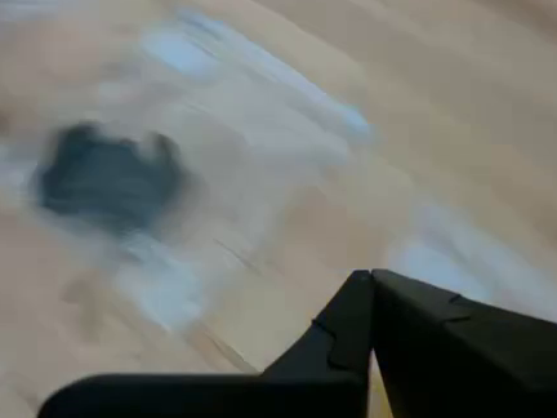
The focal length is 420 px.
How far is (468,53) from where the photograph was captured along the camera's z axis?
23.5 centimetres

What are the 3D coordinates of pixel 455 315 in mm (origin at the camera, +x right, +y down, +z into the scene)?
(29, 17, 64)

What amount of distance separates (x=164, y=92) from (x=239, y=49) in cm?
5.1

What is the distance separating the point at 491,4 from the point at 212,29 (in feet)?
0.574

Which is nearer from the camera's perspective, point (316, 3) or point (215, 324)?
point (215, 324)

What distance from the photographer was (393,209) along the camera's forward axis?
20.4 centimetres

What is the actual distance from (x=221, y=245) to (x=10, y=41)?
0.194 meters

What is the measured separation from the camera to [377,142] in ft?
0.722

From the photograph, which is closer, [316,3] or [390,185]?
[390,185]

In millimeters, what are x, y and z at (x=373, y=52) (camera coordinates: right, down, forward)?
(57, -93, 243)

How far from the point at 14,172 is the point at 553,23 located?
32.1cm

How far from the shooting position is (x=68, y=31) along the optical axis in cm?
27.6

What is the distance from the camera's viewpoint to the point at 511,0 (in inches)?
9.72

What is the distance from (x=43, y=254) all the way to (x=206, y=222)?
0.267ft

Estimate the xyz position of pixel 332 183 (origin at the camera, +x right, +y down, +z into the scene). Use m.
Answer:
(0.028, -0.013, 0.214)

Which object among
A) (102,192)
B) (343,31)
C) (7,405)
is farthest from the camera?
(343,31)

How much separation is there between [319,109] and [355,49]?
0.155 feet

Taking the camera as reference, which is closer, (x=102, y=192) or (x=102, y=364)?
(x=102, y=364)

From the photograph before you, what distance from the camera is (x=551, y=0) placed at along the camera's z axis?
0.243 m

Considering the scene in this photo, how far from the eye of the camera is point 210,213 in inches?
8.52

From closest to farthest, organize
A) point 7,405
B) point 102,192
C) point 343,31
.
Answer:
point 7,405 < point 102,192 < point 343,31

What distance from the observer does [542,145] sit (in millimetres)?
207

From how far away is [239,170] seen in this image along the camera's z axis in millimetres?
224
